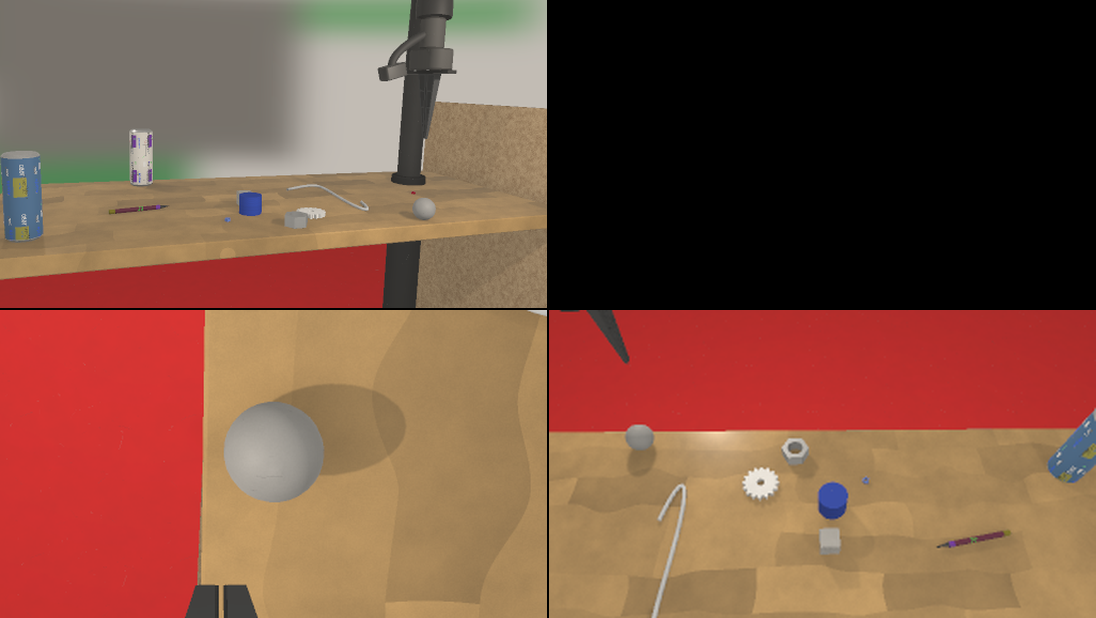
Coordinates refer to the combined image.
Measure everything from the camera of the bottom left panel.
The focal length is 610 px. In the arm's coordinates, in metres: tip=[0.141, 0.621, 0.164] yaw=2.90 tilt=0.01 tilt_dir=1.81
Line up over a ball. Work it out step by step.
Ball: pixel (273, 452)
Where the gripper would land: (217, 370)
Gap right in the image ≈ 0.022 m
Gap up in the image ≈ -0.021 m
Image right, in the arm's axes = (cos(yaw), sin(yaw)) = (cos(2.90), sin(2.90)) = (-0.971, 0.239)
Image up, in the arm's axes = (-sin(yaw), cos(yaw)) = (-0.239, -0.971)
Move = gap right × image right + gap up × image up = 0.022 × (-0.971, 0.239) + (-0.021) × (-0.239, -0.971) = (-0.016, 0.026) m
New position = tip + move = (0.141, 0.621) + (-0.016, 0.026) = (0.125, 0.647) m
Length of the move = √((-0.016)² + 0.026²) = 0.031 m
Lined up already (within 0.02 m)? 0.031 ≥ 0.02, so no
